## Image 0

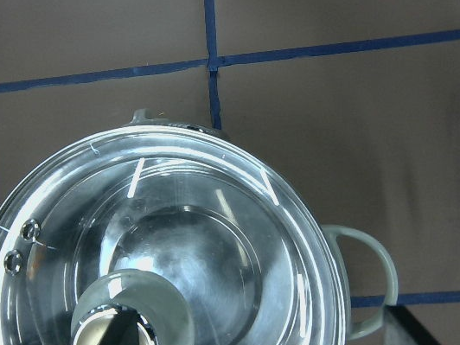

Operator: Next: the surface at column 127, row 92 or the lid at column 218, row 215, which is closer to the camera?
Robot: The lid at column 218, row 215
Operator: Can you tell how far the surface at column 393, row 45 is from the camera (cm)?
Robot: 37.2 cm
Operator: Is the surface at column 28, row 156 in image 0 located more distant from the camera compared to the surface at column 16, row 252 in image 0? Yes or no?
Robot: Yes
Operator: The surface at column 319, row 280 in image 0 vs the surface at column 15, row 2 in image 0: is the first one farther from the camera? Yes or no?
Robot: No
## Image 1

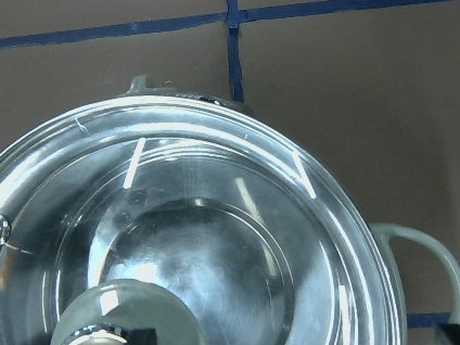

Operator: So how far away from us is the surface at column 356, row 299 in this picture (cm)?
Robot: 25.2 cm
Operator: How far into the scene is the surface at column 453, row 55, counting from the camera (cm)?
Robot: 35.6 cm
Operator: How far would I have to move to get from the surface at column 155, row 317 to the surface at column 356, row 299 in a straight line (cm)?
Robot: 10.1 cm
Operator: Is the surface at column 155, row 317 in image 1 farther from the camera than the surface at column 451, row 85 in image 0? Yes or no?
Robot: No
